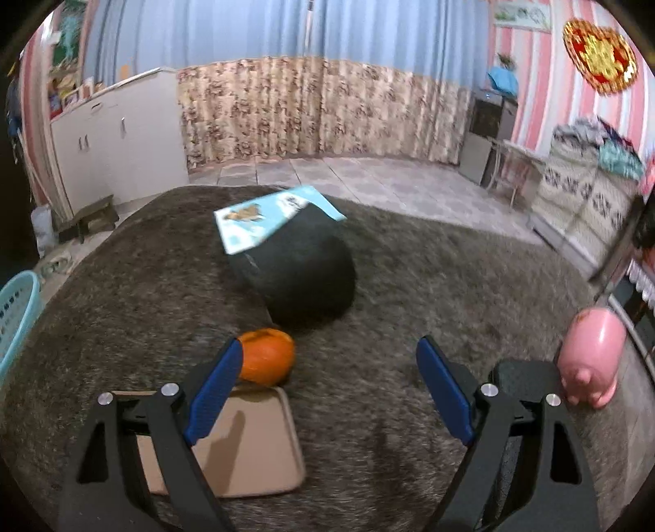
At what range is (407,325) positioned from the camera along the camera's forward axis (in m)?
0.205

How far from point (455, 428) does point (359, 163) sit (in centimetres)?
227.3

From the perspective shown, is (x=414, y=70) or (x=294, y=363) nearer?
(x=294, y=363)

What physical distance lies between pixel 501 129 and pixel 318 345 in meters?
2.653

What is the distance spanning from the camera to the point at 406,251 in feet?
0.882

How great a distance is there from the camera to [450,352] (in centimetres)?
18.5

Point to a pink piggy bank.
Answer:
[594, 360]

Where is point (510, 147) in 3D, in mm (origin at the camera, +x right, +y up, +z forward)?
(1593, 1063, 1584)

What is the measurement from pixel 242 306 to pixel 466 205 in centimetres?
191.5

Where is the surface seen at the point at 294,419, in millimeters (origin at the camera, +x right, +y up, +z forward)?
(-22, -99, 144)

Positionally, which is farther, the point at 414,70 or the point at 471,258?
the point at 414,70

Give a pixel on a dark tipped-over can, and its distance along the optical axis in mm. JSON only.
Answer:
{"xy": [299, 270], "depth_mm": 171}

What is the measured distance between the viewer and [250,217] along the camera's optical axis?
0.744 ft

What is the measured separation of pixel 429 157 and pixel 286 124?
4.962 ft

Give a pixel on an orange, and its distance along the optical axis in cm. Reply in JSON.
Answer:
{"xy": [266, 356], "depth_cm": 14.9}

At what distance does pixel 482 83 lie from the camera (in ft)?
5.675

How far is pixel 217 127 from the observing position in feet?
5.626

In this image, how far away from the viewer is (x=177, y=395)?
0.062 metres

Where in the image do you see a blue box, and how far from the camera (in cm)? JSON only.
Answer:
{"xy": [270, 217], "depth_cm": 22.7}

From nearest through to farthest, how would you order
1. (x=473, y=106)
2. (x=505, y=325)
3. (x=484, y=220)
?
(x=505, y=325), (x=484, y=220), (x=473, y=106)

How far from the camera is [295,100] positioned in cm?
173.7
